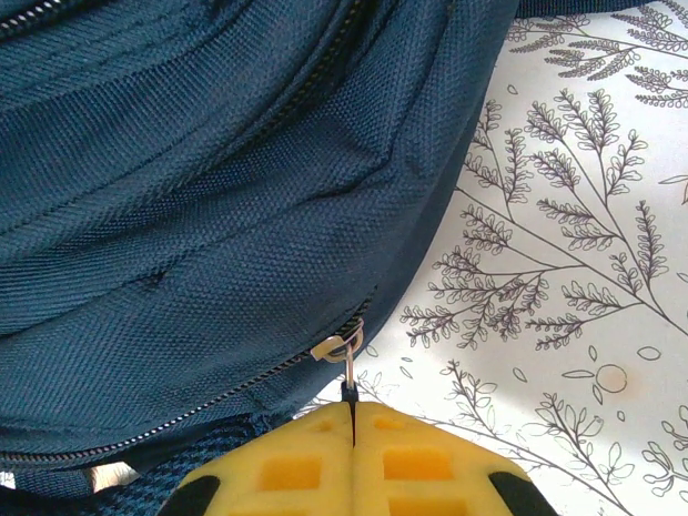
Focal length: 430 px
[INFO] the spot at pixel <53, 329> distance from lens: 0.102 m.
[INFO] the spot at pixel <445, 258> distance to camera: 0.151 m.
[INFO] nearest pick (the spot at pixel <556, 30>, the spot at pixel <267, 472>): The spot at pixel <267, 472>.
